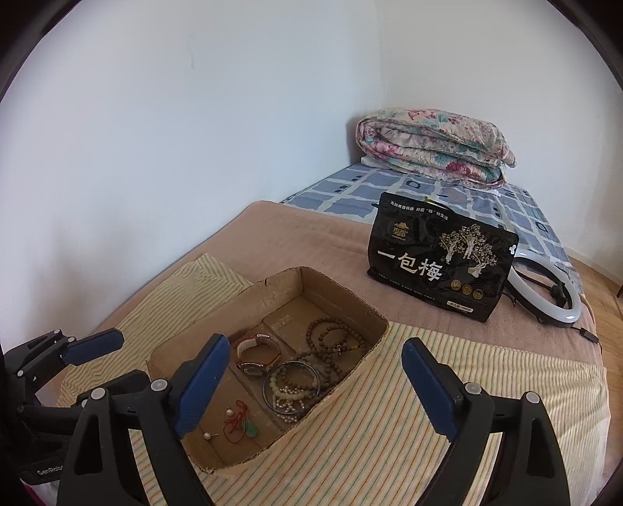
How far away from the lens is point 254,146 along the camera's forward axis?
23.19 inches

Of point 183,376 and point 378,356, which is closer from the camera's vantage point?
point 183,376

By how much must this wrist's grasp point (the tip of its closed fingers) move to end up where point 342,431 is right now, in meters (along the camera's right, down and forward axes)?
(0.031, 0.140, 0.089)

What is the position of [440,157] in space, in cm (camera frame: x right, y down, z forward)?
(56.1, -49.6, 86.0)

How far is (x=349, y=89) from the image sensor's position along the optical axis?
2.864 feet

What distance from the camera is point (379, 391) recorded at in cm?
25.3

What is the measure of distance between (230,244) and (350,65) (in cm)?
100.8

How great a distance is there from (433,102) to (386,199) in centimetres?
126.2

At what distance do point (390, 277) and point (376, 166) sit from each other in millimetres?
831

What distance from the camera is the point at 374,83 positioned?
1048mm

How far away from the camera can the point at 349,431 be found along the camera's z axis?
0.22 metres

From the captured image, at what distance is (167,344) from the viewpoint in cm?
24.8

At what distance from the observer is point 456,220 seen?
297mm

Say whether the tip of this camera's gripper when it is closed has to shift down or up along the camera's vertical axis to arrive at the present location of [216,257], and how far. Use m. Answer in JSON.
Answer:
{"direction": "up", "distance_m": 0.063}

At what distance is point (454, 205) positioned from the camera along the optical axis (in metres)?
0.71

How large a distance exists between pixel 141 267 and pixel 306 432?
459 millimetres

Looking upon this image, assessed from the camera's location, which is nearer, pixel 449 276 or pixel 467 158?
pixel 449 276

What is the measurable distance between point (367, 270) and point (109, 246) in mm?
510

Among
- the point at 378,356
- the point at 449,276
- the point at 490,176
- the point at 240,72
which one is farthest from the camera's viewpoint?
the point at 490,176

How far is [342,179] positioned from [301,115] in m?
0.32

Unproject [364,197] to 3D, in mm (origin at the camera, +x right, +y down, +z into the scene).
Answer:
(165, -236, 740)

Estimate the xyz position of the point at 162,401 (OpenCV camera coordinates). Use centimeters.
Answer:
(-5.2, 4.6, 6.2)

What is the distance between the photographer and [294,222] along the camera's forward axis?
0.59m

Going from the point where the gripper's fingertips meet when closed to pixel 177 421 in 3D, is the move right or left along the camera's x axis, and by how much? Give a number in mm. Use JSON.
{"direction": "left", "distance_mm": 45}

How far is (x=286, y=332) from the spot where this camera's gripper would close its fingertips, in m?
0.21

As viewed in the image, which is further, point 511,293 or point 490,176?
point 490,176

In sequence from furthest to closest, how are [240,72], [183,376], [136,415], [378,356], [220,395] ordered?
[240,72], [378,356], [220,395], [183,376], [136,415]
